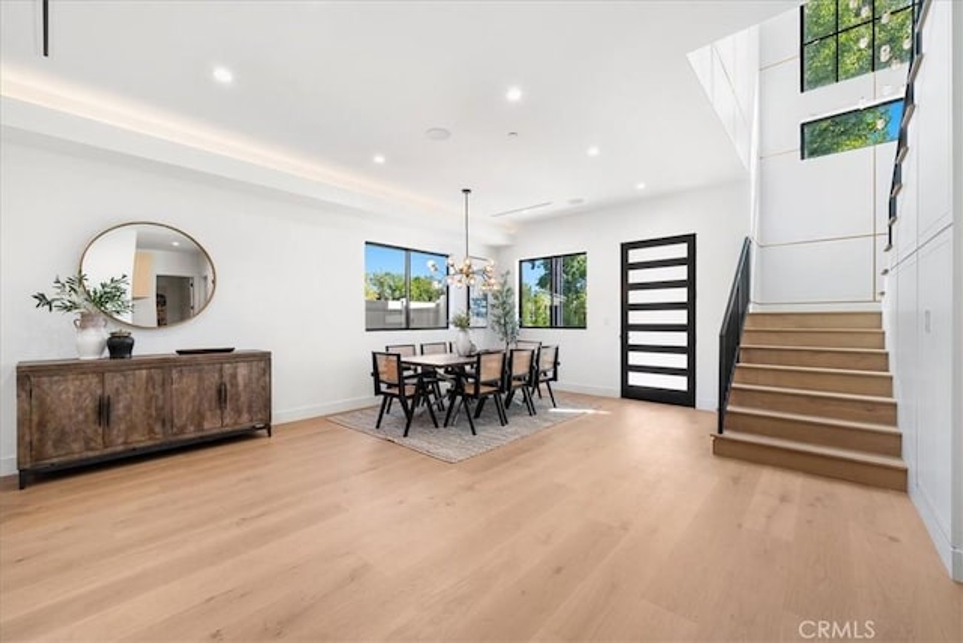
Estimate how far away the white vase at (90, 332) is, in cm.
347.3
